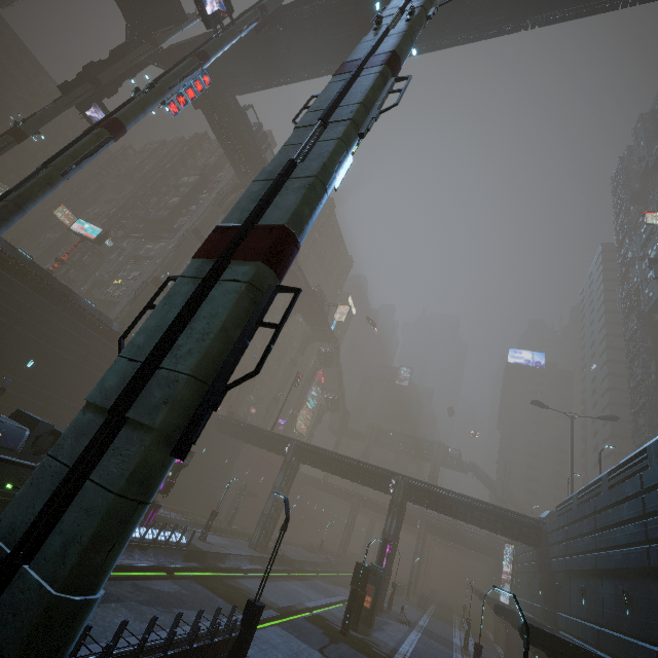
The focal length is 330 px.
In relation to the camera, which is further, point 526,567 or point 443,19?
point 526,567

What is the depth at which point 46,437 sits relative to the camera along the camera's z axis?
519 inches

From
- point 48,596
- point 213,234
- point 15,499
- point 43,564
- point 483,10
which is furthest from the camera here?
point 483,10

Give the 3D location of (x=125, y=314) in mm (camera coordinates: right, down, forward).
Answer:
(-23125, -1698, 37469)

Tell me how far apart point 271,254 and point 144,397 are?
3.43m

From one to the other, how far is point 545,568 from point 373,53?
36.5m

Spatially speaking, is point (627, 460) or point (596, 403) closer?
point (627, 460)

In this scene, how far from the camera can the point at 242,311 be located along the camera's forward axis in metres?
6.02

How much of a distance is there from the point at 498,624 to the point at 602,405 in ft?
138

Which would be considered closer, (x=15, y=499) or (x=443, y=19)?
(x=15, y=499)

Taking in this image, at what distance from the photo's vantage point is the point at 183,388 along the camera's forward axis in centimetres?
518

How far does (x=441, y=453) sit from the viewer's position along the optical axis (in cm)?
7725

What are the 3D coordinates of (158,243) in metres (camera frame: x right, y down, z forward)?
(-25.83, -13.03, 49.94)

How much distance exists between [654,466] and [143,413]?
60.0ft

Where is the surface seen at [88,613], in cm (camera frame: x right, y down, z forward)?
(-303, 358, 415)

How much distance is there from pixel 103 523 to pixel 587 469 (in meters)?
84.9

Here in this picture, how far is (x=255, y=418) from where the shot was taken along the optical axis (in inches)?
2889

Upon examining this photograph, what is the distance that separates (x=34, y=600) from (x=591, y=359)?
92.8 metres

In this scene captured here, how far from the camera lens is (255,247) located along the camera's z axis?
6773 mm

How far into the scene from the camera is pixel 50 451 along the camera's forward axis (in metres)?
5.27

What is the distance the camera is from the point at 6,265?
81.6 feet

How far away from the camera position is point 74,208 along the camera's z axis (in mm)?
65625

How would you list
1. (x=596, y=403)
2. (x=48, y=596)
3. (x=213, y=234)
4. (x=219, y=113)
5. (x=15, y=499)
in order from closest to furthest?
(x=48, y=596)
(x=15, y=499)
(x=213, y=234)
(x=219, y=113)
(x=596, y=403)
